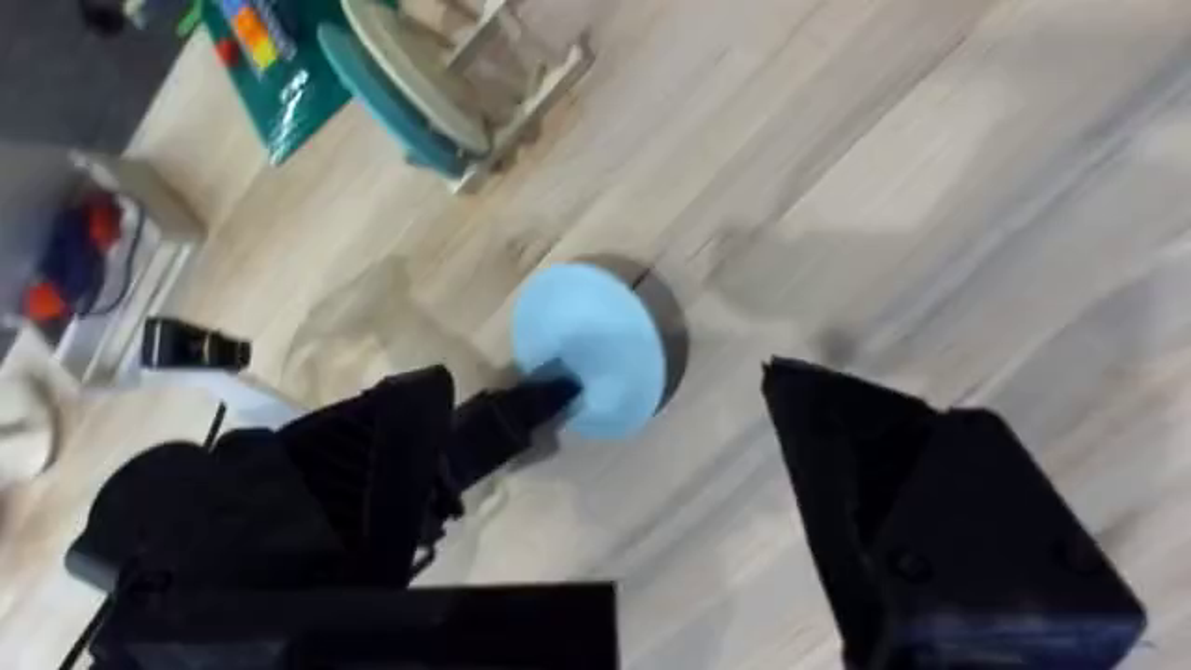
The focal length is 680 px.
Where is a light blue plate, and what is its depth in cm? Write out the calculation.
Location: (585, 328)
Endpoints: (534, 276), (646, 419)
Size in pixels = √((646 - 534)² + (419 - 276)²) = 182 px
Real size ≈ 11.4 cm
Depth = focal length × real size / size in pixels = 680 × 11.4 / 182 = 42.6 cm
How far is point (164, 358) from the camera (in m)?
0.346
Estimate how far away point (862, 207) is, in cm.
37.7
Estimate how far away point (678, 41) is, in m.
0.410
